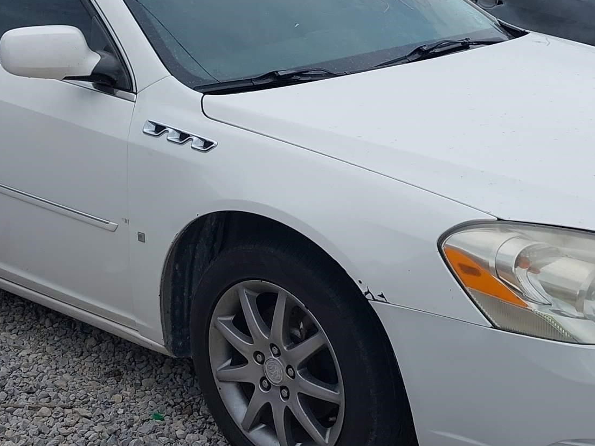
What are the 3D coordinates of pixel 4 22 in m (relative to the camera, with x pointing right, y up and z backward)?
(-1.02, 0.70, -3.94)

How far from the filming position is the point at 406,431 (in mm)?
2984

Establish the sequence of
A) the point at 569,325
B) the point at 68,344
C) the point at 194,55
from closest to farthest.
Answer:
the point at 569,325, the point at 194,55, the point at 68,344

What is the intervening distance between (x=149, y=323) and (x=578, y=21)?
4459 mm

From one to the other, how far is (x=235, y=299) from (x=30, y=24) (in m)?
1.32

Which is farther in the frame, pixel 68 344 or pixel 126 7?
pixel 68 344

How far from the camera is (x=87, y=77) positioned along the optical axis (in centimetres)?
346

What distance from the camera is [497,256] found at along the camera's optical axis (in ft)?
8.72

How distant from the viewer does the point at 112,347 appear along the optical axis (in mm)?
4234

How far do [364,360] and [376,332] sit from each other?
8cm

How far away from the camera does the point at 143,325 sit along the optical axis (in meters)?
3.52

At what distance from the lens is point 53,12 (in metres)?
3.78

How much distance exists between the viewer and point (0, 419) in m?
3.71

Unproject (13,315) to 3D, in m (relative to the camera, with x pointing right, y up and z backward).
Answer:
(-1.12, -0.37, -4.53)

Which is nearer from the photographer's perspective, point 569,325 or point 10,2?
point 569,325

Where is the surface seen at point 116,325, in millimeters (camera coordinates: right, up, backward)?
(-575, -326, -3637)

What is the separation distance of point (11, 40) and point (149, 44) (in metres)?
0.41

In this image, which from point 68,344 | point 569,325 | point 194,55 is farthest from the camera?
point 68,344

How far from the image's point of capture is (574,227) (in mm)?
2667

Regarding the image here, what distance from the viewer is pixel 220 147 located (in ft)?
10.4

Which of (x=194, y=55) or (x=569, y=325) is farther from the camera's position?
(x=194, y=55)

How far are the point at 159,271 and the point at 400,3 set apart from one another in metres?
1.41

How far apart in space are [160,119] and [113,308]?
2.17ft
